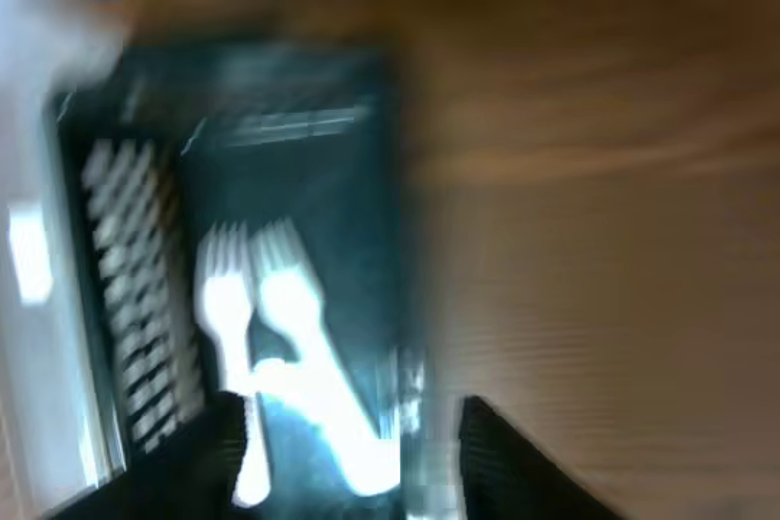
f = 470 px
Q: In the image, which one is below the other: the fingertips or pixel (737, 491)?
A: pixel (737, 491)
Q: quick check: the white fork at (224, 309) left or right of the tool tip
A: left
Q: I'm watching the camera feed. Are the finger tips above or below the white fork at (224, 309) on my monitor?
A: below
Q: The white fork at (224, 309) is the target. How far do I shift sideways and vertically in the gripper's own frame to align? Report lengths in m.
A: left: 0.067 meters, then down: 0.058 meters
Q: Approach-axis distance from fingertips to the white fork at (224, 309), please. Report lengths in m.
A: 0.143 meters
